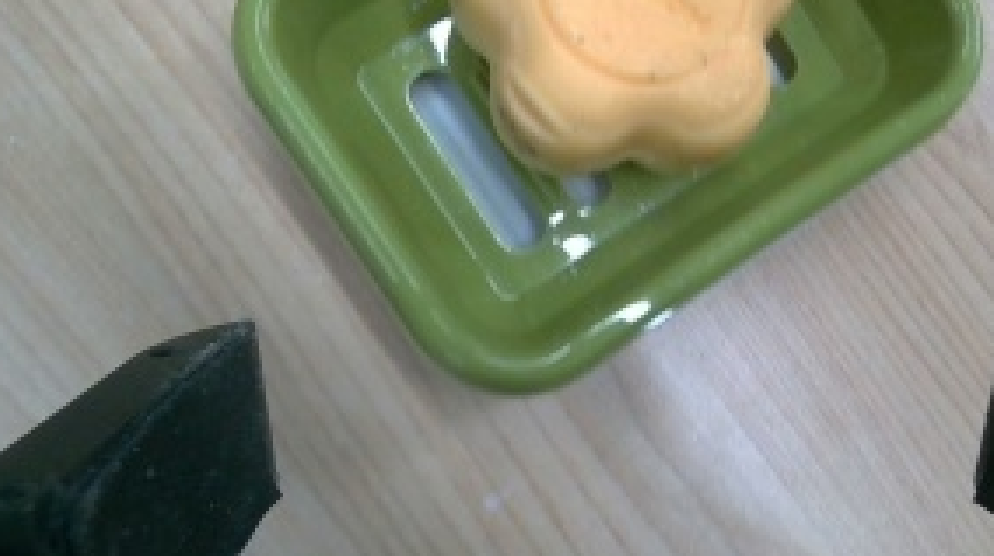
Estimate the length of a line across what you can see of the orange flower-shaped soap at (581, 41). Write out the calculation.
Physical size ≈ 5.3 cm
Endpoints: (467, 41), (768, 41)
Size in the image = 768 − 467 = 301 px
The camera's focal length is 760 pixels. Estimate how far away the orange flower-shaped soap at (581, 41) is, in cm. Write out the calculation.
Distance = focal length × physical size / size in the image = 760 × 5.3 / 301 = 13.4 cm
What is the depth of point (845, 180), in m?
0.138
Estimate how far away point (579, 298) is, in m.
0.155
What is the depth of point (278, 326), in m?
0.163
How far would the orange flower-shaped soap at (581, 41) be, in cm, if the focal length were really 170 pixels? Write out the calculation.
Distance = focal length × physical size / size in the image = 170 × 5.3 / 301 = 3.0 cm
